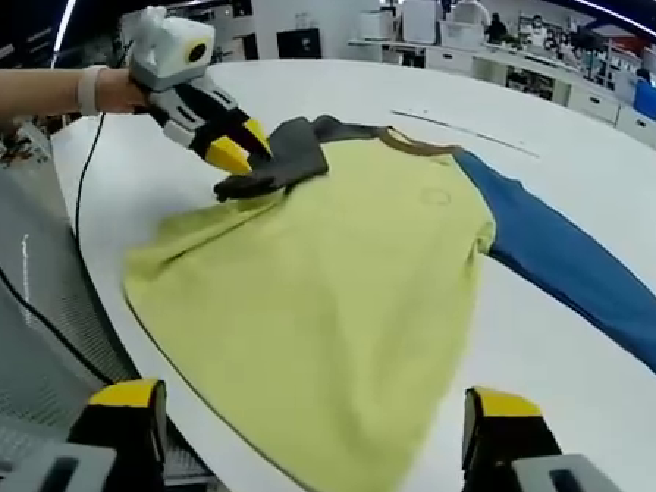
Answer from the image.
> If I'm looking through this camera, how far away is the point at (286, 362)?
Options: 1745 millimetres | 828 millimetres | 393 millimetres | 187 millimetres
187 millimetres
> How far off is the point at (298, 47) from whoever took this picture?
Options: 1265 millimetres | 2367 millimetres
2367 millimetres
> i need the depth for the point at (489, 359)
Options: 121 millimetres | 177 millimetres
177 millimetres
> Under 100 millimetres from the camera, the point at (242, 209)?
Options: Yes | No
No
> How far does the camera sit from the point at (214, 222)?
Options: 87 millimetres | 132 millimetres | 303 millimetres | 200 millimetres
303 millimetres
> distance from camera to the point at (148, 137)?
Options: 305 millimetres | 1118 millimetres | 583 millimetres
583 millimetres
